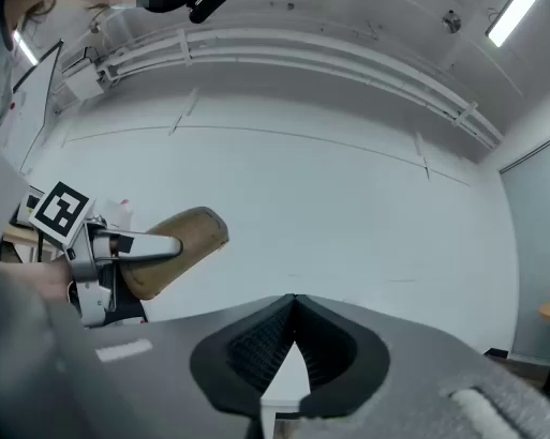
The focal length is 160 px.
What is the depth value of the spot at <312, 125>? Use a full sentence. From the lens, the spot at <312, 125> is about 118.7 centimeters away.
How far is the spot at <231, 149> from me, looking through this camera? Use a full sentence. The z-distance from the camera to the spot at <231, 149> is 113.6 centimeters.
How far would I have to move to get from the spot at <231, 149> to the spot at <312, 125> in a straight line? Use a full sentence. The Euclidean distance from the spot at <231, 149> to the spot at <312, 125> measures 67.5 centimeters.
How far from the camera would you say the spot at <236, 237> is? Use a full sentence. From where the picture was taken, the spot at <236, 237> is about 98.1 centimeters away.
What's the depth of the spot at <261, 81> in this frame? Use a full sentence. The camera is separated from the spot at <261, 81> by 140.3 centimeters.
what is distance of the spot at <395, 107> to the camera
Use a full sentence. From the viewpoint of this photo, the spot at <395, 107> is 133.7 centimeters away.
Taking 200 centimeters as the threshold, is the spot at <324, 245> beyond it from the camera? no
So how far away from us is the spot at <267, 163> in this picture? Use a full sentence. From where the picture was taken, the spot at <267, 163> is about 110.3 centimeters away.
